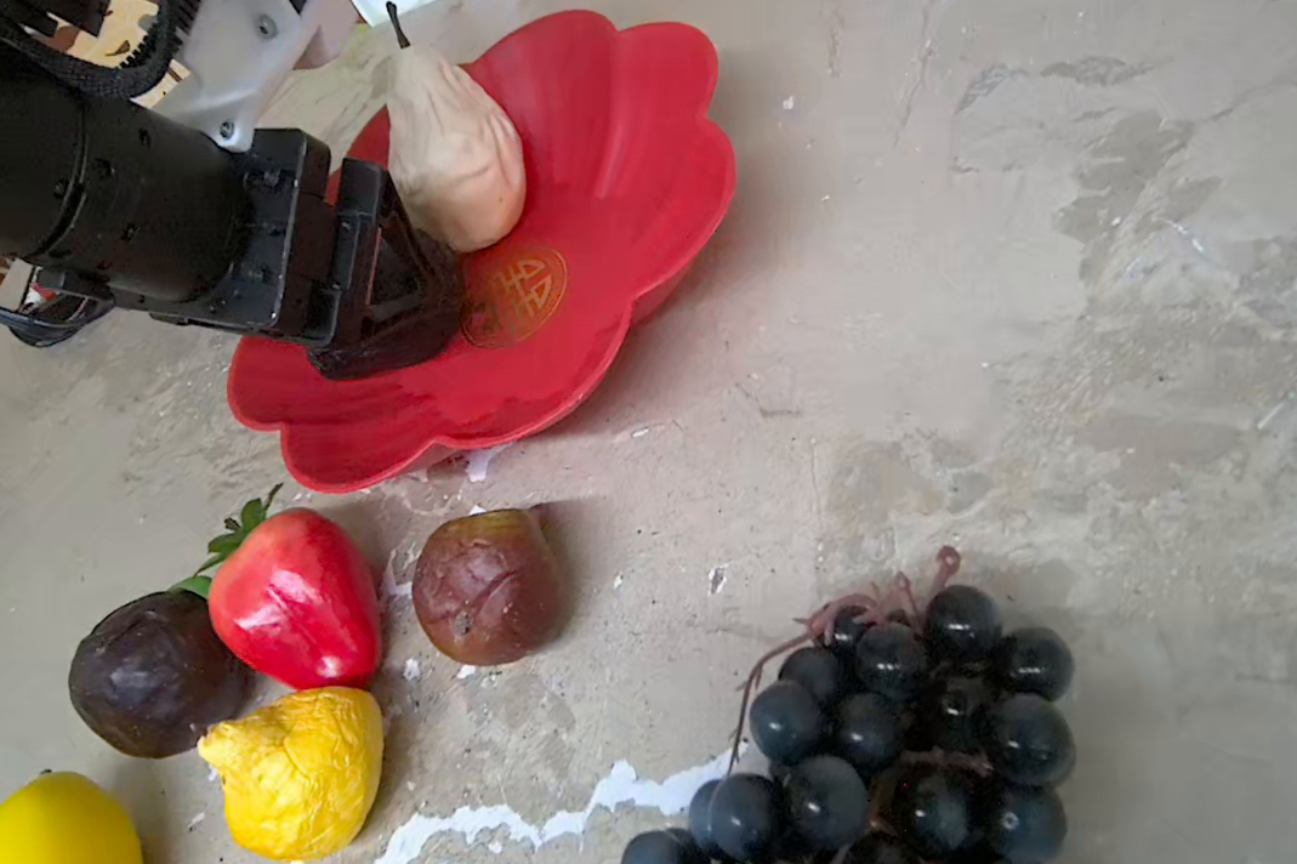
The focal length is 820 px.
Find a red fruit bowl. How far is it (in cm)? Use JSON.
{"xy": [599, 90], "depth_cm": 39.3}
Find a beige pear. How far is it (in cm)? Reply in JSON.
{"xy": [454, 166], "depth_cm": 37.7}
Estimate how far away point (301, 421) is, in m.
0.35
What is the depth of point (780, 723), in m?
0.19
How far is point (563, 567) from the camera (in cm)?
31.2
